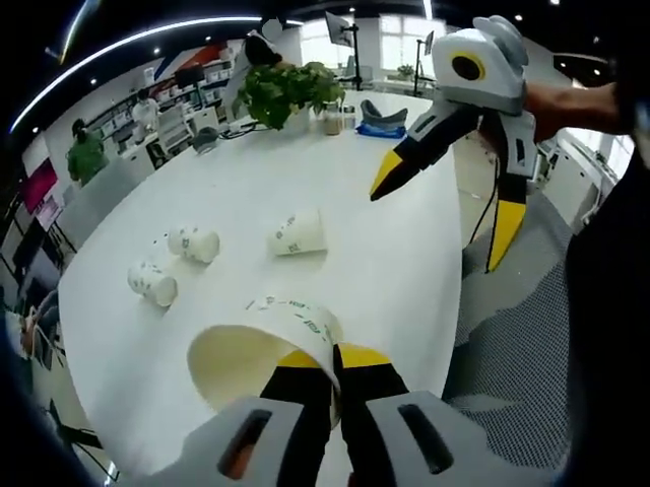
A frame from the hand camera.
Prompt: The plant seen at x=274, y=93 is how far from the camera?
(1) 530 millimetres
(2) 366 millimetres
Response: (1) 530 millimetres

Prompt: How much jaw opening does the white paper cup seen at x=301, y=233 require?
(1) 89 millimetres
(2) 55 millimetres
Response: (2) 55 millimetres

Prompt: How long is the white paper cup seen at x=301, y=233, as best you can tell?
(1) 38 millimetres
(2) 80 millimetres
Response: (2) 80 millimetres

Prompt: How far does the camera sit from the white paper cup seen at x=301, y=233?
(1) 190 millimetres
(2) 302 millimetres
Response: (2) 302 millimetres

